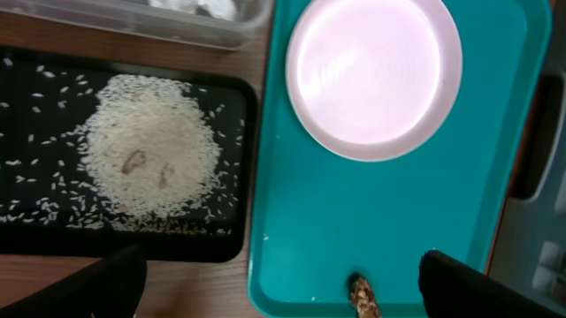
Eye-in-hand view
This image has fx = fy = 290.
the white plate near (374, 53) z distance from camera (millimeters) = 303
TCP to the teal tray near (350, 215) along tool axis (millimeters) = 208
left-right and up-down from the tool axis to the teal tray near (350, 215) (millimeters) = 80 to the right and 139 down
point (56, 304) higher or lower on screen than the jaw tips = lower
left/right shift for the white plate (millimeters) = 96 to the right
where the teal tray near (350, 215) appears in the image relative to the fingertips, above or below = above
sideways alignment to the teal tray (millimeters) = 80 to the right
